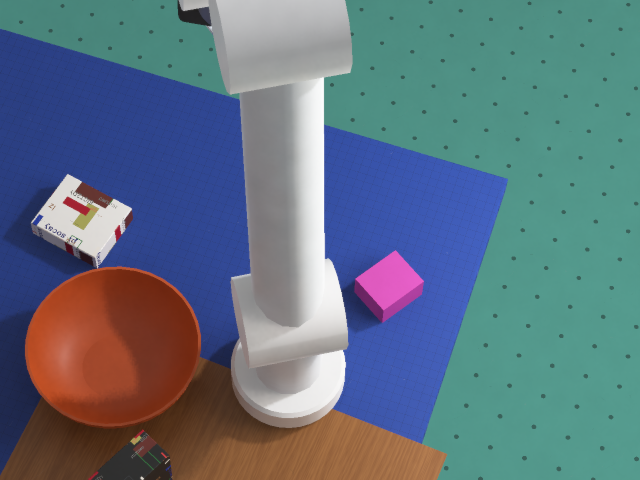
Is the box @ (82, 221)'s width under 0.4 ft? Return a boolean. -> true
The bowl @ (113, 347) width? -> approximately 0.6 ft
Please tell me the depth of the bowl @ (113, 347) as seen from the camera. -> approximately 6.7 ft
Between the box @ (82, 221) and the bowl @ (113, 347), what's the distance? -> approximately 0.5 ft
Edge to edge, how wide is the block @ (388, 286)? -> approximately 0.2 ft
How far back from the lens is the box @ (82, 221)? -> approximately 6.9 ft
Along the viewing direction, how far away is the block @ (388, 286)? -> approximately 6.8 ft
